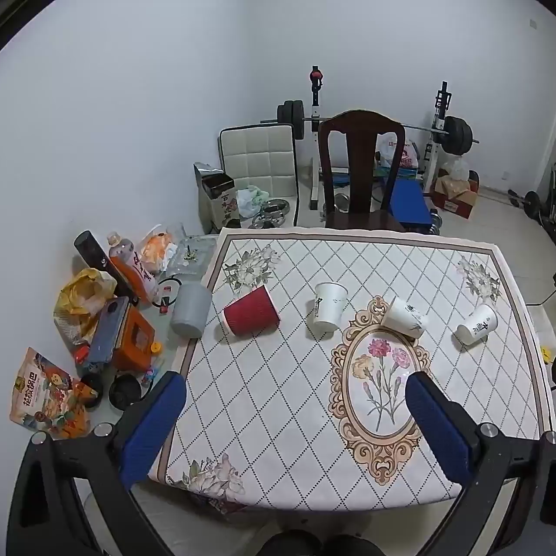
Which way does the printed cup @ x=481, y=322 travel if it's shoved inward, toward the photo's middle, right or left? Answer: left
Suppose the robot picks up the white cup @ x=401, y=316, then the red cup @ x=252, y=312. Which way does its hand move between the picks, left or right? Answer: left
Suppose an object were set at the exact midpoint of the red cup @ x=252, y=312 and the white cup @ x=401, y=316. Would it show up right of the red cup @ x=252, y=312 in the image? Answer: yes
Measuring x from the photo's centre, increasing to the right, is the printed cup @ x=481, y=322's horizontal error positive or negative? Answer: positive
